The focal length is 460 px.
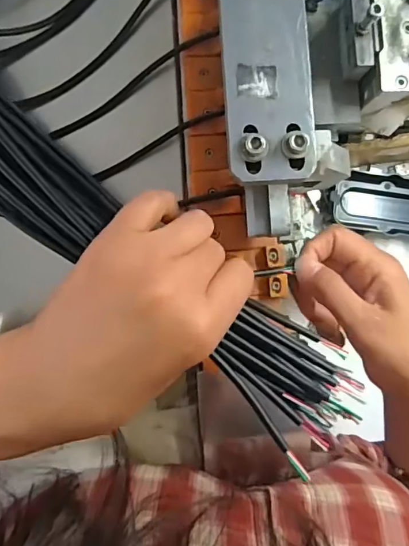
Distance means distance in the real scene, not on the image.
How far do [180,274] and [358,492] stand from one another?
0.551 feet

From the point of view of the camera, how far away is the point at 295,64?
0.199 metres

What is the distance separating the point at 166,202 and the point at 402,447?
23.2 cm

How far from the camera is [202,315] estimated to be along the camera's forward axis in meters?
0.194

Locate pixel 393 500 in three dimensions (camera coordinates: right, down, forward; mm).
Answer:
(107, 122, 262)

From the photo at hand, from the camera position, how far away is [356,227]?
409 mm

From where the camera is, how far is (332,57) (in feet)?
0.809

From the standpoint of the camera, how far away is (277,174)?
204 mm

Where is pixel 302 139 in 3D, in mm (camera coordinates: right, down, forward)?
(44, -61, 195)

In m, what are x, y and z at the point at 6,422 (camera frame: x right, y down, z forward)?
(-0.072, 0.054, 0.197)

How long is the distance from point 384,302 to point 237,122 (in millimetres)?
140

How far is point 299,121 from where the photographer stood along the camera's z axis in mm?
202

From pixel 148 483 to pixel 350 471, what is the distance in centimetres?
12.0

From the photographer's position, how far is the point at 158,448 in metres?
0.289

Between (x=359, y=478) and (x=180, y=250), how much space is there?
7.03 inches

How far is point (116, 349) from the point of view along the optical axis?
0.194 meters

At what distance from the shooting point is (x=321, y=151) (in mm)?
203
